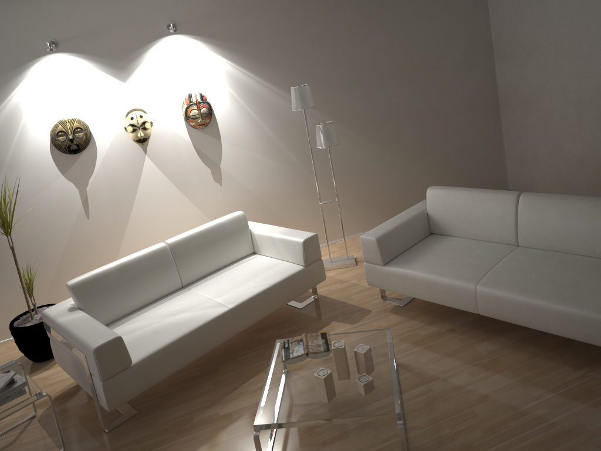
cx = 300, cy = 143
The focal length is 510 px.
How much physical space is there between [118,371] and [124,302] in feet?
2.31

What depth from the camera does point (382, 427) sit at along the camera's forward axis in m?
2.62

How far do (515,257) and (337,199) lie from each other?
5.43ft

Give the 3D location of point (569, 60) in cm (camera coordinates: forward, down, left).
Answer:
(471, -76, -247)

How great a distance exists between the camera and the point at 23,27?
417 cm

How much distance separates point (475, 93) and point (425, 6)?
111cm

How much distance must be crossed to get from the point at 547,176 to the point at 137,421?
14.3ft

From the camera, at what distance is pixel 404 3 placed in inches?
206

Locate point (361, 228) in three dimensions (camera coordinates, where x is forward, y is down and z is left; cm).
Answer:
(534, 88, -63)

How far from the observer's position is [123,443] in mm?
2846

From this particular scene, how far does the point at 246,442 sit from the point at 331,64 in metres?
3.38

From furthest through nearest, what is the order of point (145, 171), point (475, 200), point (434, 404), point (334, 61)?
point (334, 61), point (145, 171), point (475, 200), point (434, 404)

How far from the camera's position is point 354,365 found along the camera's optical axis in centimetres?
276

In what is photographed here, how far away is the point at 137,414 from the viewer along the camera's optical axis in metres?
3.08

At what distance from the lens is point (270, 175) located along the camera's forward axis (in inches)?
196

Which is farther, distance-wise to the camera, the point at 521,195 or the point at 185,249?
the point at 185,249

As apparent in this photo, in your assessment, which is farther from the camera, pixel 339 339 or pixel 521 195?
pixel 521 195

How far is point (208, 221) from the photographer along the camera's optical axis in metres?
4.82

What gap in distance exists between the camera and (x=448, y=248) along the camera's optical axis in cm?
366

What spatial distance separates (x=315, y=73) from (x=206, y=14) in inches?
45.9

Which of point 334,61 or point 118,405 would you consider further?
point 334,61

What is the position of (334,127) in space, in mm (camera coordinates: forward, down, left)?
(4445, -134, -292)

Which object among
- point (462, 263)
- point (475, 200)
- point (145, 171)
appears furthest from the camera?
point (145, 171)
